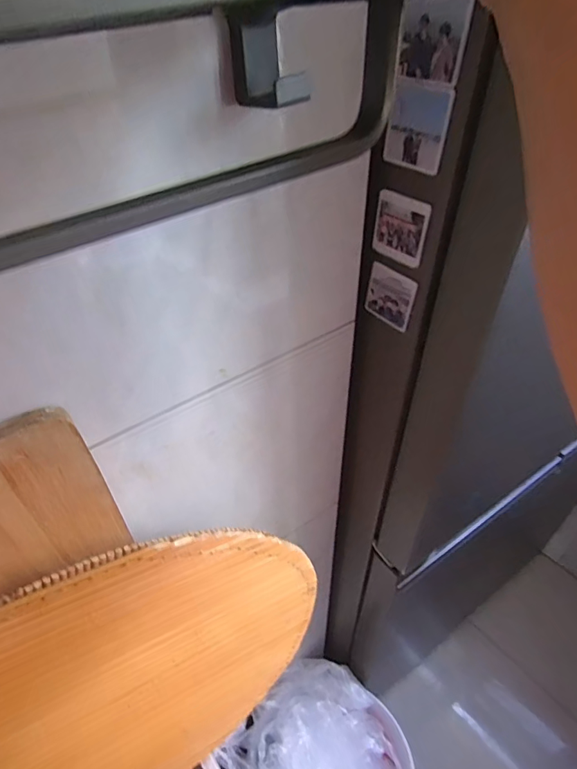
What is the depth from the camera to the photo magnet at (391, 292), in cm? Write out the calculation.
Edge pixels: (374, 261), (404, 332)
Actual span across the view: about 7.0 cm
Span in the image = sqrt((404 - 374)^2 + (332 - 261)^2) = 77 px
Focal length: about 450 px
Distance from the camera = focal length * actual span / span in the image = 450 * 7.0 / 77 = 40.9 cm
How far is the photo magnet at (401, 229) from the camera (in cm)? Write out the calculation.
Edge pixels: (407, 196), (393, 261)
Actual span across the view: about 5.4 cm
Span in the image = sqrt((407 - 393)^2 + (261 - 196)^2) = 66 px
Distance from the camera = focal length * actual span / span in the image = 450 * 5.4 / 66 = 36.8 cm
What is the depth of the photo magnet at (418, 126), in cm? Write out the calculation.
Edge pixels: (429, 80), (411, 169)
Actual span across the view: about 6.4 cm
Span in the image = sqrt((429 - 411)^2 + (169 - 80)^2) = 91 px
Distance from the camera = focal length * actual span / span in the image = 450 * 6.4 / 91 = 31.6 cm
